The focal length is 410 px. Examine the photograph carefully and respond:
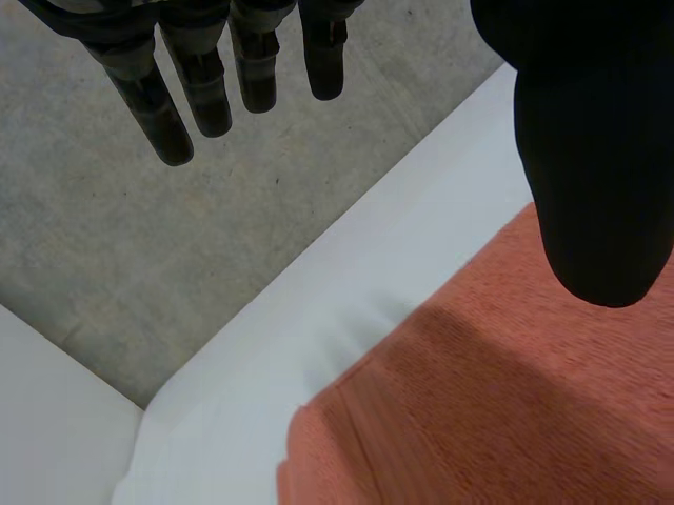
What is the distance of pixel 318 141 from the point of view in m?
0.590

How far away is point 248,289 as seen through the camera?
598 mm

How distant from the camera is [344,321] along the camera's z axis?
13.70 inches

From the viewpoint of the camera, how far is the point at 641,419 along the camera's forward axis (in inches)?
5.89

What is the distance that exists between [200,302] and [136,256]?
0.105m

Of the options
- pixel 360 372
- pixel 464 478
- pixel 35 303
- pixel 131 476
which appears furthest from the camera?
pixel 35 303

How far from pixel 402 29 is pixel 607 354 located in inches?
22.16

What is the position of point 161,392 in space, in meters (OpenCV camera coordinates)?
(-0.240, 0.187, 0.560)

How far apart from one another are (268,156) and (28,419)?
0.401 meters

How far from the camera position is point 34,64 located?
0.478m

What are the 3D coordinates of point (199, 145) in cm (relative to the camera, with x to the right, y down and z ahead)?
(-18.3, -14.6, 54.5)

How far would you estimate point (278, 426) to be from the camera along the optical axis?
11.75 inches

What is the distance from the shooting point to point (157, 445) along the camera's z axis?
1.398 ft

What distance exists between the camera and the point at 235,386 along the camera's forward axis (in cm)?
40.6

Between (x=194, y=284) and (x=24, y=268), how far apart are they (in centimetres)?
20.3

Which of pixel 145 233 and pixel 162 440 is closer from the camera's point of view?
pixel 162 440

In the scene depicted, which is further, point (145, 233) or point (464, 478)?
point (145, 233)

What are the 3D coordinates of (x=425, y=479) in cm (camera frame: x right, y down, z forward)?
(3.9, 10.0, 18.4)

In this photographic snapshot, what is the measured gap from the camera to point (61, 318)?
1.749ft

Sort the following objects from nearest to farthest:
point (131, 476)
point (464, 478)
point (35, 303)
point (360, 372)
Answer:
point (464, 478) → point (360, 372) → point (131, 476) → point (35, 303)

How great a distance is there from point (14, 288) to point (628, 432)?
0.627 meters

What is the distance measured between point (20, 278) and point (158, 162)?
0.731ft

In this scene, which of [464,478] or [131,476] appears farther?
[131,476]
